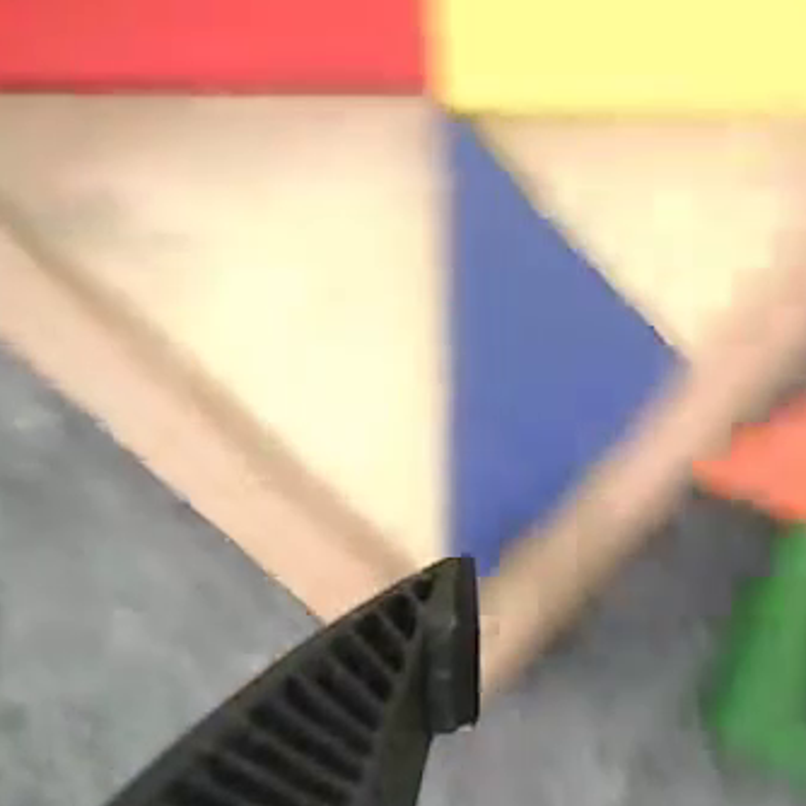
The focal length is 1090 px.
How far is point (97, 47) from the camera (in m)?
0.14
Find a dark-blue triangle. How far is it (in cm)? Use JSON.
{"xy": [556, 360], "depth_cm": 15.5}
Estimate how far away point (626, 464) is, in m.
0.16
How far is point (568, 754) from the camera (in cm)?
16.8
